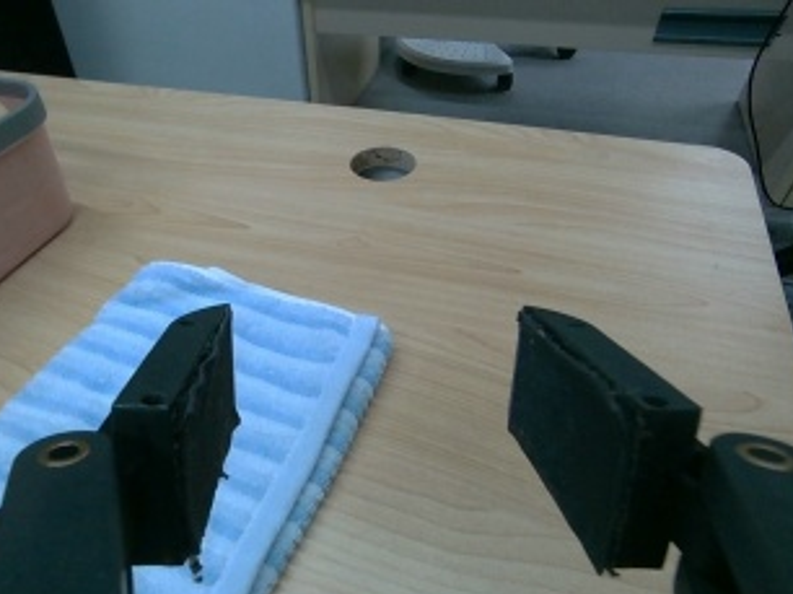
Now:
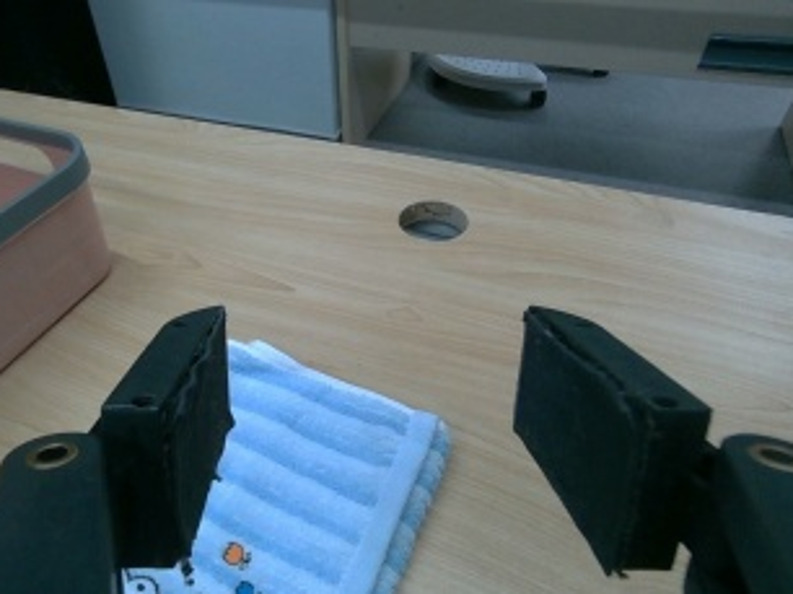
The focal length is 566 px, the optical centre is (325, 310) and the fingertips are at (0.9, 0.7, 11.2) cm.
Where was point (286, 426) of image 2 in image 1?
[237, 335]
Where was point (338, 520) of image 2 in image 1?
[284, 410]
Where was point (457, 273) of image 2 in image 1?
[404, 206]
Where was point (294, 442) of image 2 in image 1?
[244, 349]
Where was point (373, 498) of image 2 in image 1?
[316, 391]
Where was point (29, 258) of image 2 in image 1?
out of view
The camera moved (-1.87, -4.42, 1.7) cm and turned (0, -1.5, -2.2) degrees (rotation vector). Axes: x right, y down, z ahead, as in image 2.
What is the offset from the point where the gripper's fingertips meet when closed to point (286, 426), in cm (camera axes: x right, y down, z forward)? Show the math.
Same point in image 1: (237, 335)
Lens distortion: small
Without the rotation = (237, 335) rotated by (0, 1.5, 2.2) degrees = (251, 332)
Parallax in y = 332 - 426 = -94 px
Pixels from centre = 332 - 310 = 22 px
Depth = (focal length * move down - pixels from centre * move ahead) / parallax = (566 * (-4.42) - 22 * 1.7) / (-94) = (-2501.72 - 37.4) / (-94) = -2539.12 / (-94) = 27.0 cm
Right of the camera = (x - centre x) * depth / focal length = (286 - 325) * 27.0 / 566 = -1.9 cm
Down from the camera = (y - centre y) * depth / focal length = (426 - 310) * 27.0 / 566 = 5.5 cm
From the fingertips = (right, down, depth) - fingertips = (-1.9, 5.5, 27.0) - (0.9, 0.7, 11.2) = (-2.8, 4.8, 15.8) cm
Between the fingers? no
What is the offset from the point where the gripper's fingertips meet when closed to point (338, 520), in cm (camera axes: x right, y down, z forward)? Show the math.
Same point in image 1: (284, 410)
Lens distortion: small
Without the rotation = (284, 410) rotated by (0, 1.5, 2.2) degrees = (295, 408)
Parallax in y = 408 - 520 = -112 px
Pixels from centre = 408 - 310 = 98 px
Depth = (focal length * move down - pixels from centre * move ahead) / parallax = (566 * (-4.42) - 98 * 1.7) / (-112) = (-2501.72 - 166.6) / (-112) = -2668.32 / (-112) = 23.8 cm
Right of the camera = (x - centre x) * depth / focal length = (338 - 325) * 23.8 / 566 = 0.5 cm
Down from the camera = (y - centre y) * depth / focal length = (520 - 310) * 23.8 / 566 = 8.8 cm
From the fingertips = (right, down, depth) - fingertips = (0.5, 8.8, 23.8) - (0.9, 0.7, 11.2) = (-0.4, 8.1, 12.6) cm
Between the fingers? no
